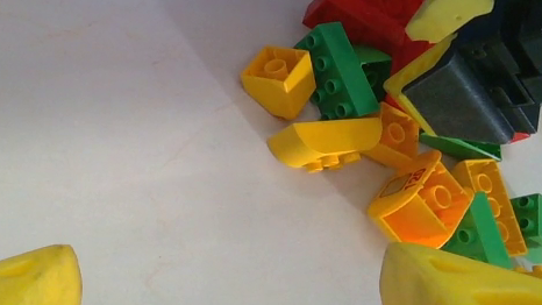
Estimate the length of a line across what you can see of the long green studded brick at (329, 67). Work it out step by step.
Actual span: about 6.0 cm
Opposite edges: (313, 29), (351, 116)
Span in the image = sqrt((351 - 313)^2 + (116 - 29)^2) = 95 px
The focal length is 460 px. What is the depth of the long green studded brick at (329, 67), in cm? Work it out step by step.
Distance = focal length * actual span / span in the image = 460 * 6.0 / 95 = 29.1 cm
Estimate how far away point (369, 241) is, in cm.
27.7
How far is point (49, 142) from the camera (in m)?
0.226
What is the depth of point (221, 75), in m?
0.281
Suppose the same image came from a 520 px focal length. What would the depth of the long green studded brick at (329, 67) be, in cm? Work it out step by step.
Distance = focal length * actual span / span in the image = 520 * 6.0 / 95 = 32.8 cm
